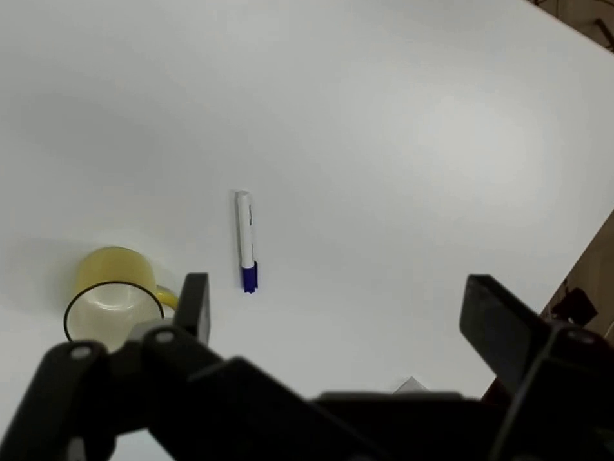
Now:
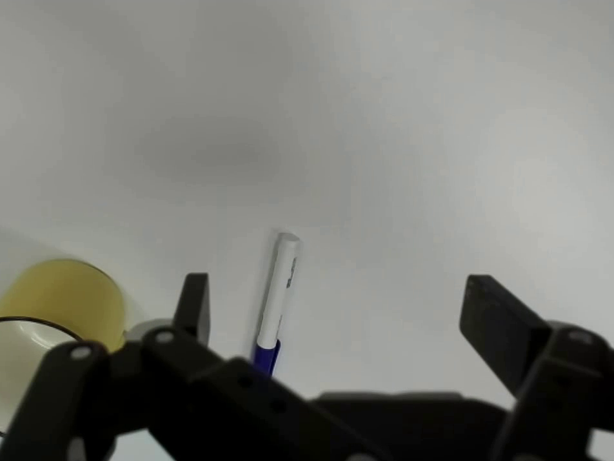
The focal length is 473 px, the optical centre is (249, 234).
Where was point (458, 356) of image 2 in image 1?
[373, 238]
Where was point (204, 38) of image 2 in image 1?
[156, 87]
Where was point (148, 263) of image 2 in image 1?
[158, 235]
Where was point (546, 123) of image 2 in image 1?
[376, 78]
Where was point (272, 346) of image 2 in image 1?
[252, 265]
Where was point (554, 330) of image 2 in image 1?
on the gripper
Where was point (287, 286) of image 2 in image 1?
[250, 224]
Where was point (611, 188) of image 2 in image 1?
[429, 105]
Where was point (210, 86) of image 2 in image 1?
[167, 114]
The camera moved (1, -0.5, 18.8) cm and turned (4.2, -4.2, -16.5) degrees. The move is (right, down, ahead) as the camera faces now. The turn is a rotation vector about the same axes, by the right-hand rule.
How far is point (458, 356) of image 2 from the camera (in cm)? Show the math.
Match in image 1: (373, 238)
Lens distortion: small
Without the rotation = (373, 238) rotated by (-4.2, 4.2, 16.5) degrees = (400, 314)
Shift in x = 400 - 458 = -58 px
Pixels from centre = 400 - 249 = 151 px
Depth = (focal length * move right - pixels from centre * move ahead) / shift = (473 * 1 - 151 * 18.8) / (-58) = (473 - 2838.8) / (-58) = -2365.8 / (-58) = 40.8 cm
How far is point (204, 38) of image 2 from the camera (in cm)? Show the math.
Match in image 1: (156, 87)
Lens distortion: small
Without the rotation = (156, 87) rotated by (-4.2, 4.2, 16.5) degrees = (232, 110)
Shift in y = 110 - 38 = 72 px
Pixels from centre = 110 - 234 = -124 px
Depth = (focal length * move down - pixels from centre * move ahead) / shift = (473 * (-0.5) - (-124) * 18.8) / 72 = (-236.5 - (-2331.2)) / 72 = 2094.7 / 72 = 29.1 cm
